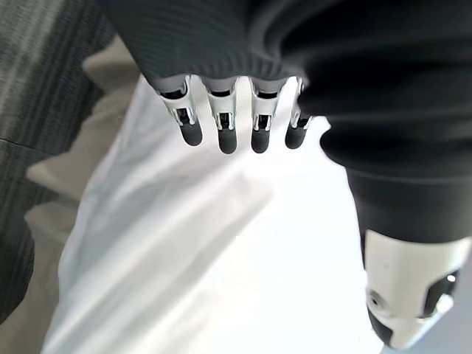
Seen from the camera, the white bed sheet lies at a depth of 231 millimetres.
